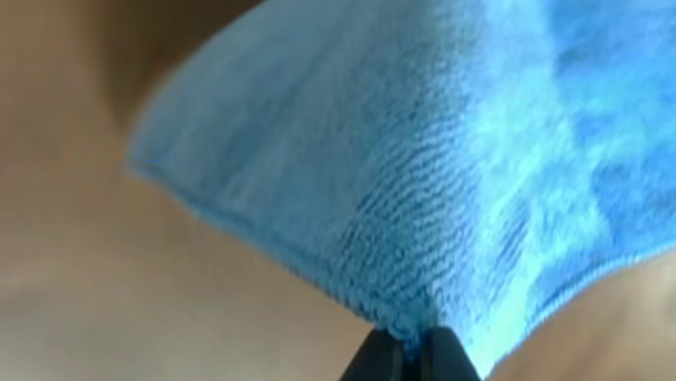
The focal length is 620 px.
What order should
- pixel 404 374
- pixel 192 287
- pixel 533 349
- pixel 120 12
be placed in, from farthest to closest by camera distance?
pixel 533 349 > pixel 192 287 > pixel 120 12 > pixel 404 374

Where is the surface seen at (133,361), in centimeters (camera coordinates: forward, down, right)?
(34.7, 8.9, -10.6)

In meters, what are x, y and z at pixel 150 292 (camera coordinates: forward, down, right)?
(0.347, 0.054, -0.098)

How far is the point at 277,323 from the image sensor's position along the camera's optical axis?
0.375 meters

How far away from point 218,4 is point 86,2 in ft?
0.220

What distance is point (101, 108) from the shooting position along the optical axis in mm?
331

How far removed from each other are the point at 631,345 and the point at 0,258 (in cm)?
44.8

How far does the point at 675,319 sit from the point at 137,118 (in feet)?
1.505

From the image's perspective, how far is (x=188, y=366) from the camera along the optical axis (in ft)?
1.173

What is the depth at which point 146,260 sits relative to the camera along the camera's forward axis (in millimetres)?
345

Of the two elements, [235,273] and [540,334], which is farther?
[540,334]

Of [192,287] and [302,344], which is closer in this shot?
[192,287]

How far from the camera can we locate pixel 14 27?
1.029 ft

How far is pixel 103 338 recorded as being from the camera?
1.116 feet

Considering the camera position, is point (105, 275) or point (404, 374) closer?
point (404, 374)

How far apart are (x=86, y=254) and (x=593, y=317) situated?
363 mm

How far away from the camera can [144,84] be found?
1.107 ft

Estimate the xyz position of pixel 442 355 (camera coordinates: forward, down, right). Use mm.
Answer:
(82, 21, 14)

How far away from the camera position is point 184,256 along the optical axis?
353mm

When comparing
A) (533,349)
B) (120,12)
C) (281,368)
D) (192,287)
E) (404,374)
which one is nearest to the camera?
(404,374)

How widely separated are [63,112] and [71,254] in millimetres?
72

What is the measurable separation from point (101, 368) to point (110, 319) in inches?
1.00

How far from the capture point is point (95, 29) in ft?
1.074
